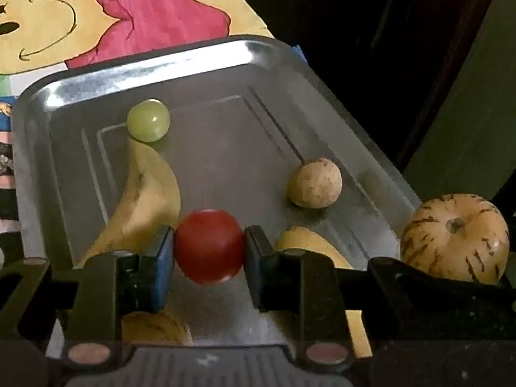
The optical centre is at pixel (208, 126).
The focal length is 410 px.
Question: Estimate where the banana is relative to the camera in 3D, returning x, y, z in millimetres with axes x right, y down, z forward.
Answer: (-29, 30, 182)

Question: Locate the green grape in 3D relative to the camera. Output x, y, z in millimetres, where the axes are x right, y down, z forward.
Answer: (-34, -9, 235)

